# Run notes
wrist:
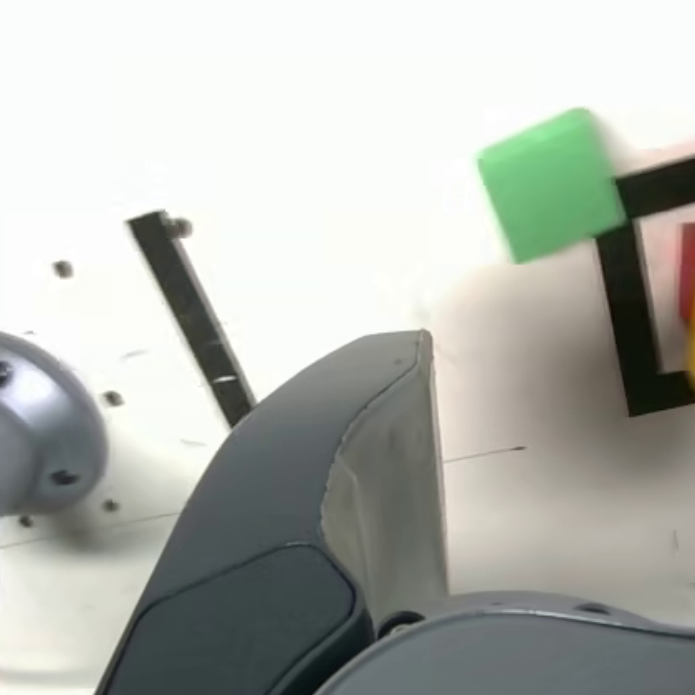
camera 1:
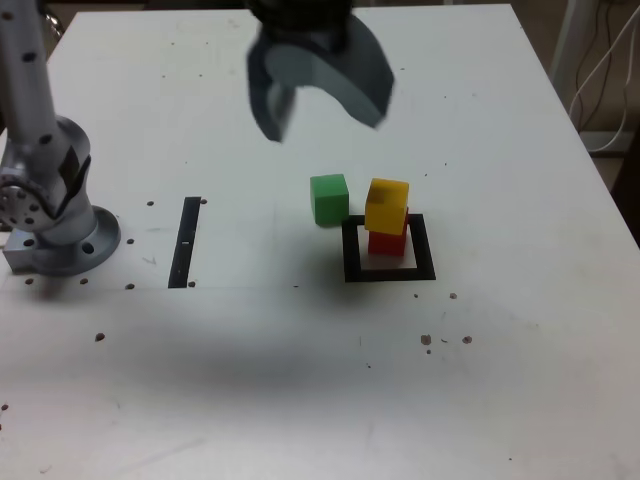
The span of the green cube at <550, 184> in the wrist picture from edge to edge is 0.042m.
